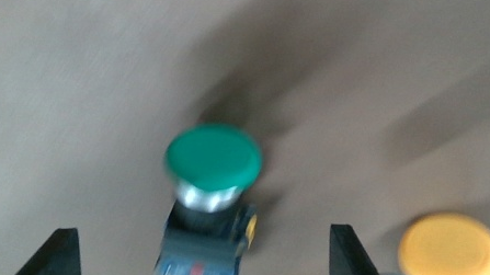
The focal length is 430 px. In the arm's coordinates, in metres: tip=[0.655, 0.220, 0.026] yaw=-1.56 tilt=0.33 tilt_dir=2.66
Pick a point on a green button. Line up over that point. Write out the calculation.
Green button: pixel (216, 158)
Spot straight below the gripper: (211, 222)
Offset right in the image ≈ 0.001 m
Offset up in the image ≈ 0.026 m
Image right, in the arm's axes = (cos(yaw), sin(yaw)) = (cos(-1.56), sin(-1.56)) = (0.011, -1.000)
Image up, in the arm's axes = (-sin(yaw), cos(yaw)) = (1.000, 0.011)
Move = offset right × image right + offset up × image up = 0.001 × (0.011, -1.000) + 0.026 × (1.000, 0.011) = (0.026, -0.001) m
Target = tip + move = (0.655, 0.220) + (0.026, -0.001) = (0.681, 0.219) m
Distance to move = √(0.026² + (-0.001)²) = 0.026 m
Lined up already (within 0.02 m)? 0.026 ≥ 0.02, so no
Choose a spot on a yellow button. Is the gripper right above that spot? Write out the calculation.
Yellow button: pixel (447, 251)
Spot straight below the gripper: (211, 222)
Offset right in the image ≈ 0.095 m
Offset up in the image ≈ -0.012 m
Image right, in the arm's axes = (cos(yaw), sin(yaw)) = (cos(-1.56), sin(-1.56)) = (0.011, -1.000)
Image up, in the arm's axes = (-sin(yaw), cos(yaw)) = (1.000, 0.011)
Move = offset right × image right + offset up × image up = 0.095 × (0.011, -1.000) + (-0.012) × (1.000, 0.011) = (-0.011, -0.095) m
Target = tip + move = (0.655, 0.220) + (-0.011, -0.095) = (0.644, 0.125) m
Distance to move = √((-0.011)² + (-0.095)²) = 0.096 m
Lined up (within 0.02 m)? 0.096 ≥ 0.02, so no
